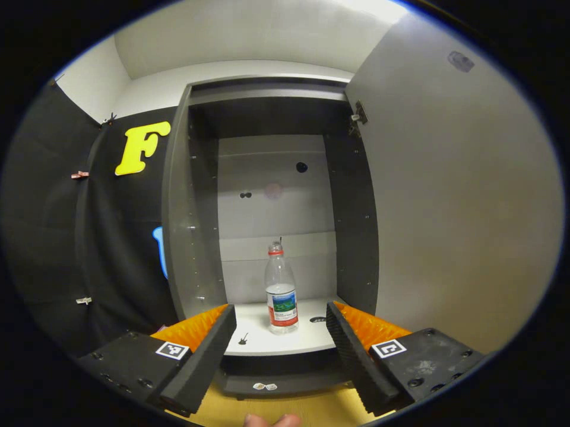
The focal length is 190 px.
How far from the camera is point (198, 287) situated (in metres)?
0.32

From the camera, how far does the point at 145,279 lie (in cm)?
60.0

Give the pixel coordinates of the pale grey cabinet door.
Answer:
(452, 196)

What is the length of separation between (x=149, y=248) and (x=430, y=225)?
0.87 metres

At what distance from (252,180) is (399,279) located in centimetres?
48.0

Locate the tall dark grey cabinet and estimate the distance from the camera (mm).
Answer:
(198,207), 380 mm

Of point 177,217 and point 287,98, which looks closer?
point 177,217

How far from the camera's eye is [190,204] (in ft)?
1.11

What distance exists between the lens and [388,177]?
264 millimetres

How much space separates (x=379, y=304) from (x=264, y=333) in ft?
0.82

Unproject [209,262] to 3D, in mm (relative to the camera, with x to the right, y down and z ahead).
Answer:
(-180, 134, 417)

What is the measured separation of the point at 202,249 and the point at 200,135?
0.31 meters

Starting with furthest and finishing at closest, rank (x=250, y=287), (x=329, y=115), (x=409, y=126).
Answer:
(x=250, y=287) → (x=329, y=115) → (x=409, y=126)

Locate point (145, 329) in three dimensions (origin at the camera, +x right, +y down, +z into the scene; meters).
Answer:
(-0.665, 0.636, 0.554)

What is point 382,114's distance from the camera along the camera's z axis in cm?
23.9

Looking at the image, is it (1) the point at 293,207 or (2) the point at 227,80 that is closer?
(2) the point at 227,80

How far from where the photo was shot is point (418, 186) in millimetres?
195

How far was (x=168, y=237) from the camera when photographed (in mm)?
246

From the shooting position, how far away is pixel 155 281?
0.61m

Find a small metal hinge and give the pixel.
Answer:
(357, 115)
